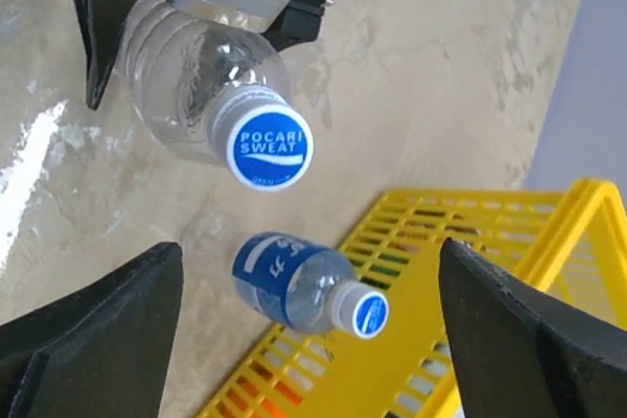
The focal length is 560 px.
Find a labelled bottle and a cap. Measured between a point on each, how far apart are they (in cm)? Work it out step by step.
Labelled bottle: pixel (300, 284), depth ≈ 36.1 cm
Cap: pixel (261, 136), depth ≈ 17.6 cm
Gap in the image plane ≈ 7.9 cm
Depth gap = 36.1 - 17.6 = 18.5 cm
Distance = sqrt(gap in the image plane^2 + depth gap^2) = sqrt(7.9^2 + 18.5^2) = 20.1 cm
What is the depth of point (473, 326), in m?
0.119
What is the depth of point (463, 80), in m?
0.677
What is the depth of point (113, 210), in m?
0.445
